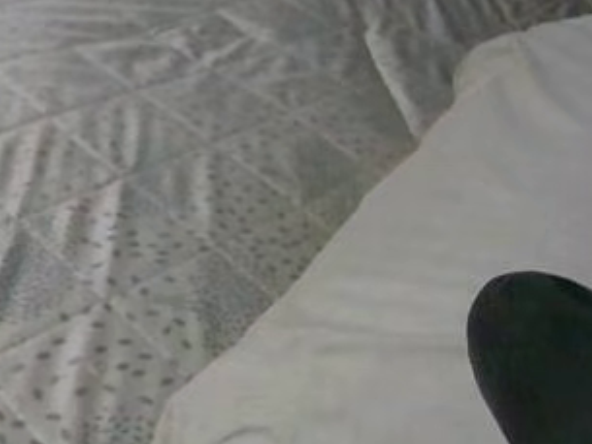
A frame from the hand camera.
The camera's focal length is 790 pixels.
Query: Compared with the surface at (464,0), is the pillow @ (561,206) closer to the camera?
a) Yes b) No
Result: a
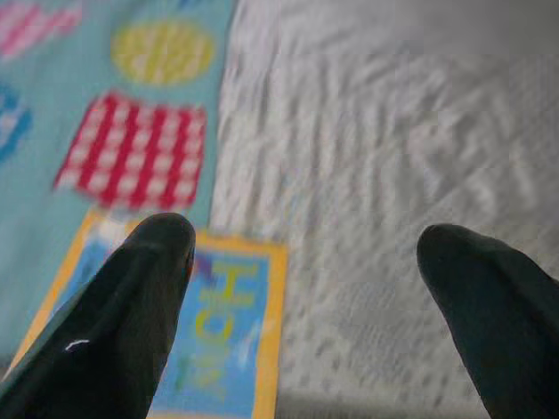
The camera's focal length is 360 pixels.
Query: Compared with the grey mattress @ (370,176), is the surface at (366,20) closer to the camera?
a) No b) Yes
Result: a
